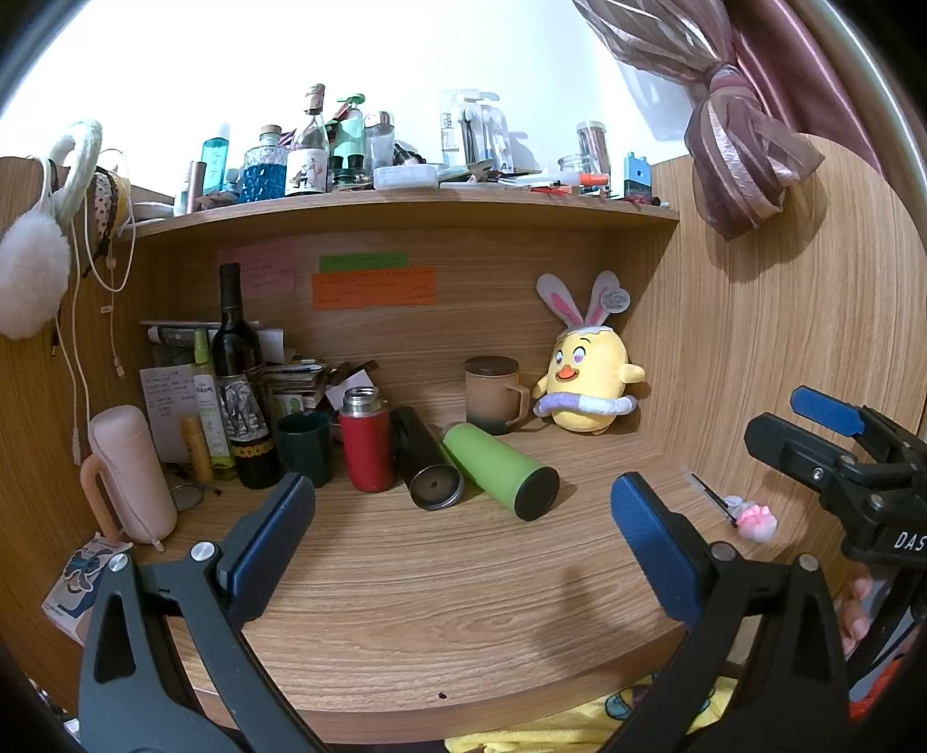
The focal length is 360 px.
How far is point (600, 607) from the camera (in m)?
0.237
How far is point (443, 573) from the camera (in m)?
0.293
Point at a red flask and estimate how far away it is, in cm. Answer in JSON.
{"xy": [365, 416], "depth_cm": 39.3}
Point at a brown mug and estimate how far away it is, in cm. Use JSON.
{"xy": [497, 401], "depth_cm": 55.7}
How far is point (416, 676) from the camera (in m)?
0.184
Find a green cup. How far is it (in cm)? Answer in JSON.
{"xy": [522, 485], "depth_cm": 34.7}
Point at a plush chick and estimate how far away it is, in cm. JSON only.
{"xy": [590, 367], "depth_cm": 52.7}
